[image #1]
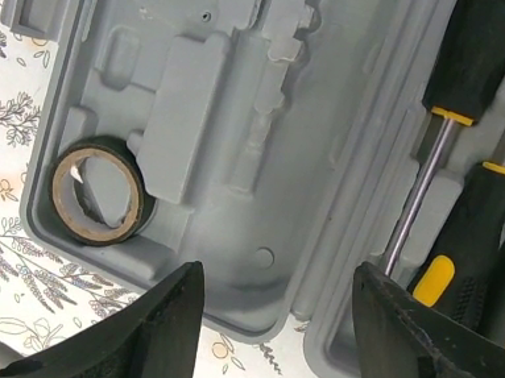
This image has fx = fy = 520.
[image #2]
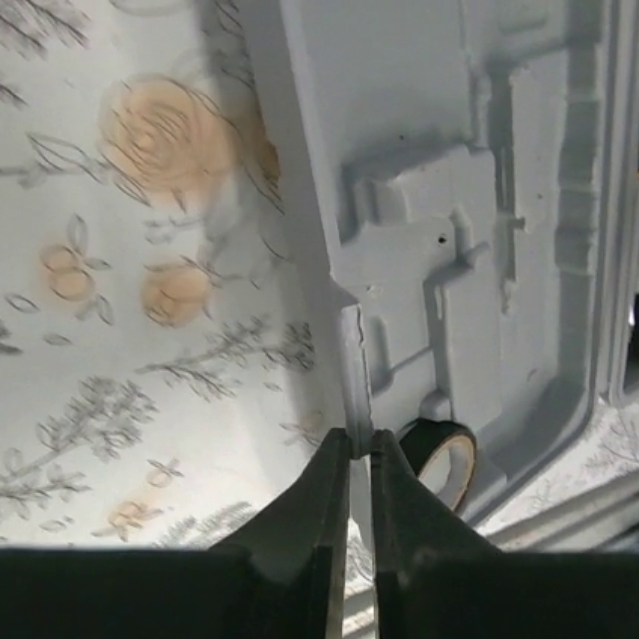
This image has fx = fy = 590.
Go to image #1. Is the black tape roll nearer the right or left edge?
Left.
